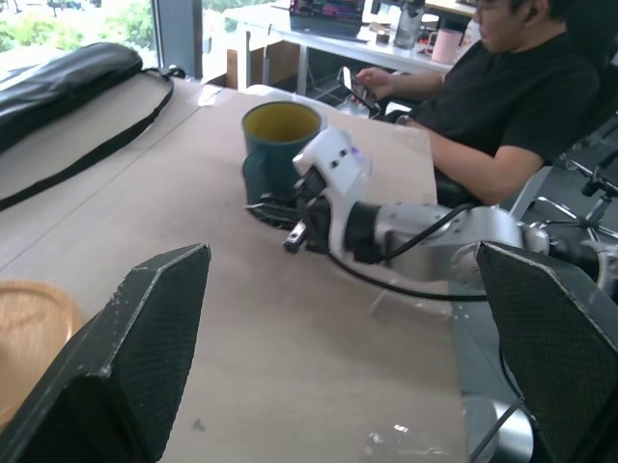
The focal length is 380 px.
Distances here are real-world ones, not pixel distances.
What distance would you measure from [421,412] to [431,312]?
0.318ft

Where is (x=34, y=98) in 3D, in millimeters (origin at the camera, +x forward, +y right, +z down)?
(466, -341, -167)

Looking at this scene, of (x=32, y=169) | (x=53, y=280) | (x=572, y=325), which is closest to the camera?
(x=572, y=325)

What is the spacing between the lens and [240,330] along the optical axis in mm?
300

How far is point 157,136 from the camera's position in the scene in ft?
1.72

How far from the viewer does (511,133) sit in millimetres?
804

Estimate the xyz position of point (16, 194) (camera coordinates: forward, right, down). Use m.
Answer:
(0.387, -0.301, -0.040)

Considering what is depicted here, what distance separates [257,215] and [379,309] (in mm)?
160

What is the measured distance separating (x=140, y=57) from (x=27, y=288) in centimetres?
51.4

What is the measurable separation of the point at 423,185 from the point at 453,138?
44.3cm

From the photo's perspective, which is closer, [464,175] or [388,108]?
[464,175]

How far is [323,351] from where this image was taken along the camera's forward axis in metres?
0.30

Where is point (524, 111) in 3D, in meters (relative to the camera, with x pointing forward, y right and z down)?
(0.798, 0.456, -0.258)

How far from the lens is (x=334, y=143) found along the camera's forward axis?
0.977ft

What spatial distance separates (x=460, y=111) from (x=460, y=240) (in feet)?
2.39

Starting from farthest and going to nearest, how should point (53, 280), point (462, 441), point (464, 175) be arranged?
point (464, 175) > point (53, 280) > point (462, 441)

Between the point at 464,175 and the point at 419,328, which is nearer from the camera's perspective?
the point at 419,328

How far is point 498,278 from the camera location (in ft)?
0.29

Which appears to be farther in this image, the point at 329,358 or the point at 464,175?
the point at 464,175

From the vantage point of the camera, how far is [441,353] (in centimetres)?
31.0

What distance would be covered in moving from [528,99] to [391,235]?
27.56 inches

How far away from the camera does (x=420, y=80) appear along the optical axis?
3.762ft

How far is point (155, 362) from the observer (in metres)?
0.07
